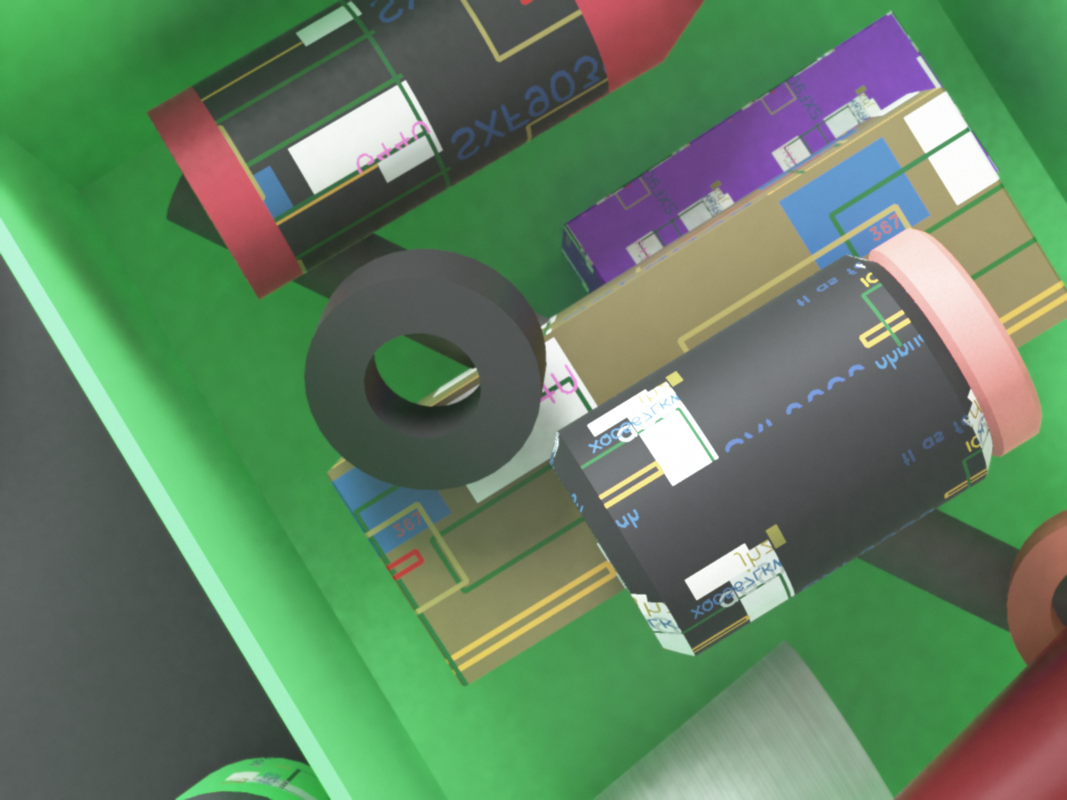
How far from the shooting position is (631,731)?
29.88 inches

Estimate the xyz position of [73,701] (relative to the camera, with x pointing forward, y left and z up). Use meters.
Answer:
(0.762, 0.159, -0.104)

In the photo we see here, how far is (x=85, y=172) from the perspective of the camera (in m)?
0.755

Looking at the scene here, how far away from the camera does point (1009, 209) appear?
61.8 cm

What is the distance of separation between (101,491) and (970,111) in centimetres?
33.0

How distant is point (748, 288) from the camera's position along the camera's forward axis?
623 millimetres

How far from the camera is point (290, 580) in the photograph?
0.690 meters

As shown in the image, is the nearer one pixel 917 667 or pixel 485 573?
pixel 485 573

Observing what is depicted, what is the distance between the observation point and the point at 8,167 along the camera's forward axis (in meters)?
0.624

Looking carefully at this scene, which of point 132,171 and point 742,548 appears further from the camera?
point 132,171

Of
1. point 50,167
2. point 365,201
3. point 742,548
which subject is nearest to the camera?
point 742,548

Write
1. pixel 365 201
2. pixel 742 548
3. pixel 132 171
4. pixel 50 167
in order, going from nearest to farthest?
1. pixel 742 548
2. pixel 365 201
3. pixel 50 167
4. pixel 132 171

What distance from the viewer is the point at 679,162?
2.302 ft

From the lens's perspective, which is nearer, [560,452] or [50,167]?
[560,452]

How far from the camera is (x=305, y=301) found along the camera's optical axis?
768 mm

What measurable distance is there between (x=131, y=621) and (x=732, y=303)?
262mm

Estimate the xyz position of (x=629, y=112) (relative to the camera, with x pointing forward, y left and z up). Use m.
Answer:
(0.773, -0.034, 0.101)

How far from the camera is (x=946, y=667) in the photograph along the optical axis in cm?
76.0

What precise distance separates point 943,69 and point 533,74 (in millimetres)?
204

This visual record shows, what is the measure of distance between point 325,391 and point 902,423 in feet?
0.516

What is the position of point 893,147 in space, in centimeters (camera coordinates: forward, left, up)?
(61.8, -10.1, 7.1)

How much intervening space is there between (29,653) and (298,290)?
0.156m

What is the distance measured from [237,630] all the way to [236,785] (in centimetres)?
14.1
